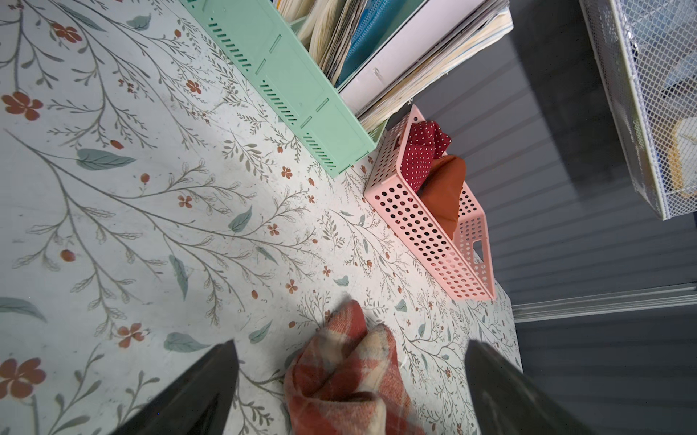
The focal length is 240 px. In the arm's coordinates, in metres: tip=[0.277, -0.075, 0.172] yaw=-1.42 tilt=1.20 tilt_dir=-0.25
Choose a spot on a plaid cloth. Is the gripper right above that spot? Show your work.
Plaid cloth: at (347, 394)
Spot straight below the gripper: (203, 368)
Offset right in the image ~ 0.115 m
Offset up in the image ~ -0.018 m
Image right, in the arm's axes = (cos(yaw), sin(yaw)) = (cos(-1.42), sin(-1.42)) = (0.150, -0.989)
Image up, in the arm's axes = (-sin(yaw), cos(yaw)) = (0.989, 0.150)
Move = offset right * image right + offset up * image up = 0.115 * (0.150, -0.989) + (-0.018) * (0.989, 0.150) = (-0.001, -0.116) m
Target = tip + move = (0.277, -0.075) + (-0.001, -0.116) = (0.276, -0.191) m
Length of the move = sqrt((-0.001)**2 + (-0.116)**2) = 0.116 m
Lined up (within 0.02 m)? 0.116 >= 0.02, so no
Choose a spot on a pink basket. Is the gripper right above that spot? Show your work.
Pink basket: at (446, 257)
Spot straight below the gripper: (203, 368)
Offset right in the image ~ 0.342 m
Offset up in the image ~ 0.169 m
Image right, in the arm's axes = (cos(yaw), sin(yaw)) = (cos(-1.42), sin(-1.42)) = (0.150, -0.989)
Image up, in the arm's axes = (-sin(yaw), cos(yaw)) = (0.989, 0.150)
Move = offset right * image right + offset up * image up = 0.342 * (0.150, -0.989) + 0.169 * (0.989, 0.150) = (0.218, -0.313) m
Target = tip + move = (0.277, -0.075) + (0.218, -0.313) = (0.495, -0.388) m
Length of the move = sqrt(0.218**2 + (-0.313)**2) = 0.381 m
Lined up (within 0.02 m)? 0.381 >= 0.02, so no
